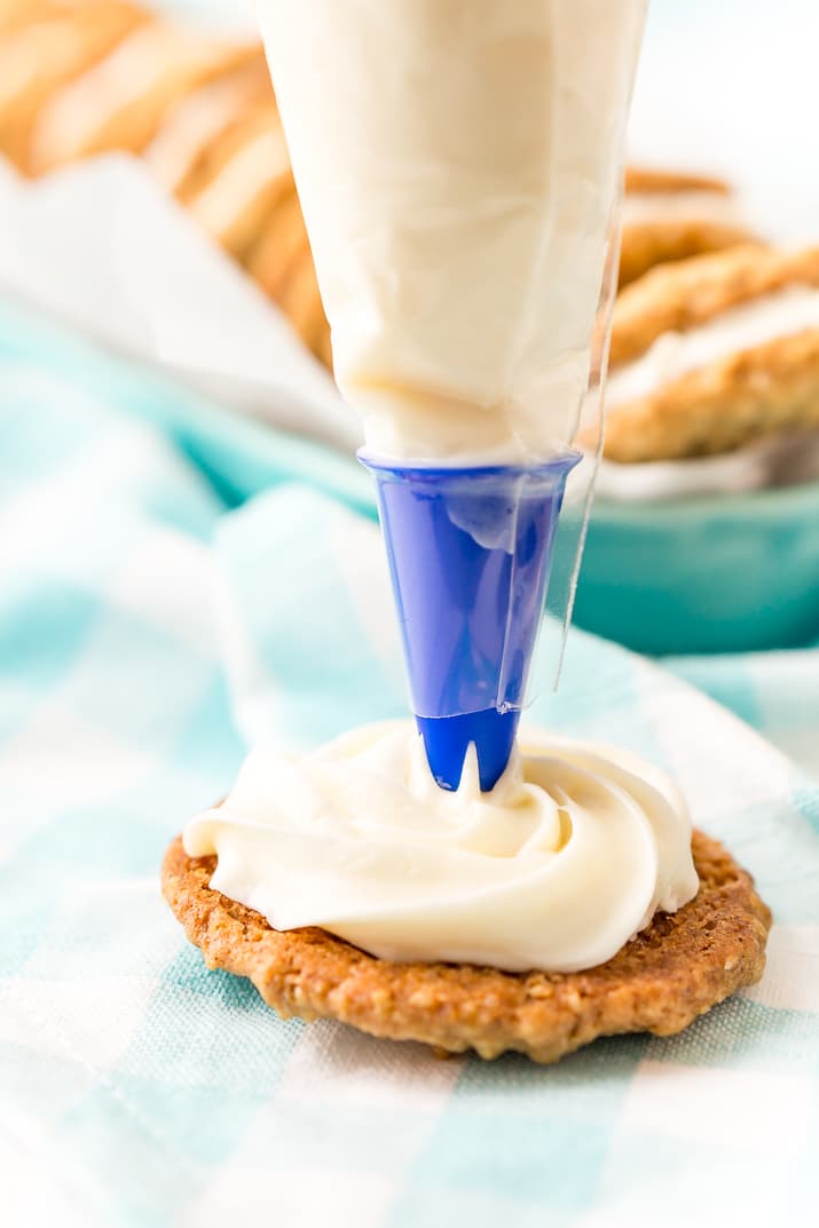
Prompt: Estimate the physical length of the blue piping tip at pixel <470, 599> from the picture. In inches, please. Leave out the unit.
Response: 1.5

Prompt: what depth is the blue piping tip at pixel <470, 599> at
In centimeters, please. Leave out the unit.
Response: 24.2

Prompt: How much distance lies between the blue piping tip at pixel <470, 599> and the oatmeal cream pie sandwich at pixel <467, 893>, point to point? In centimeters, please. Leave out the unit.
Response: 3.3

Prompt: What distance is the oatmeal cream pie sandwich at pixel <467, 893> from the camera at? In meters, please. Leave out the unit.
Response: 0.237

